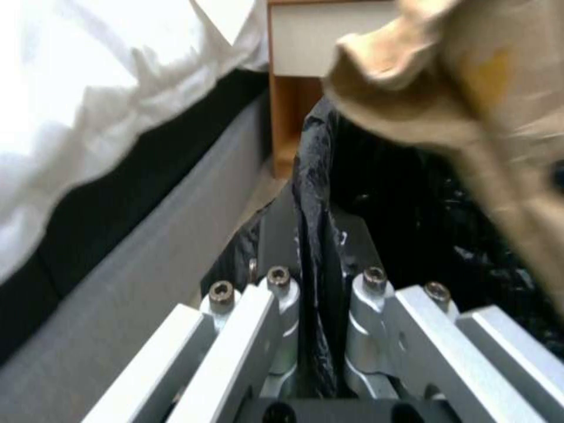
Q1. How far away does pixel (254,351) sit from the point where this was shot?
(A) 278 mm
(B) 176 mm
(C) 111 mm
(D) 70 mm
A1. (D) 70 mm

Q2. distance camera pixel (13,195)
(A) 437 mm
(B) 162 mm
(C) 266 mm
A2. (C) 266 mm

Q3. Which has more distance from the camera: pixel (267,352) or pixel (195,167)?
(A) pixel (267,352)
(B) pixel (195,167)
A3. (B) pixel (195,167)

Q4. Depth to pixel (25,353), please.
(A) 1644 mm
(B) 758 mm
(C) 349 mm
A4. (C) 349 mm

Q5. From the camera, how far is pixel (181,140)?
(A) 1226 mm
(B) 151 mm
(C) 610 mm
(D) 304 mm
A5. (C) 610 mm

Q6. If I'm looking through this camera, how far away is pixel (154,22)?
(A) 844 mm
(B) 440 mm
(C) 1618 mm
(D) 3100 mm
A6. (B) 440 mm

